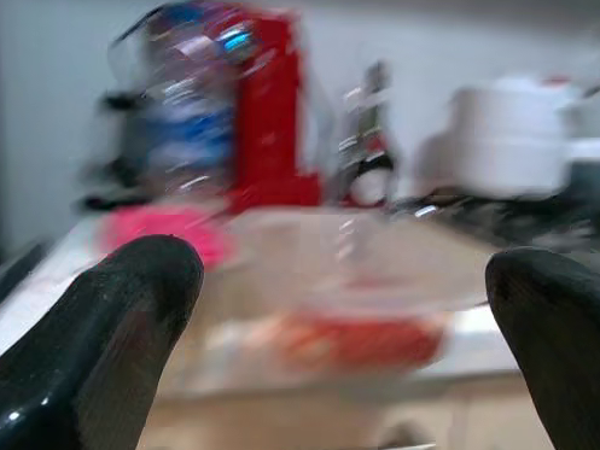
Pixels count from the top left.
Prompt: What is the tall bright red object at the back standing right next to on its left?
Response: It is next to a clear, shiny plastic-looking item with blue on it.

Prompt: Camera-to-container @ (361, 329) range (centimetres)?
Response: 30

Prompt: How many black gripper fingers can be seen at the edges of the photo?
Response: There are two black gripper fingers.

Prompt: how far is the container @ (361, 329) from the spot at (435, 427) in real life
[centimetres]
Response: 16

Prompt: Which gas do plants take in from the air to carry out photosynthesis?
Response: Carbon dioxide

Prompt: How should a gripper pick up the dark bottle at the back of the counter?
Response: Grip it gently but firmly around its body and keep it upright so it doesn't tip or break.

